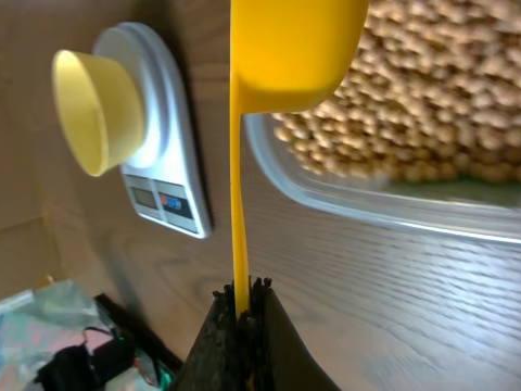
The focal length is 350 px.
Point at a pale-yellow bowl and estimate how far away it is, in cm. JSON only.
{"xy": [94, 91], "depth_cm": 28.8}
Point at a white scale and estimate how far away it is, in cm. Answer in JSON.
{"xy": [160, 174], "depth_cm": 37.6}
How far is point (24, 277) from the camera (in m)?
1.03
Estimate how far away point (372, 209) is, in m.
0.14
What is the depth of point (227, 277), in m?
0.38
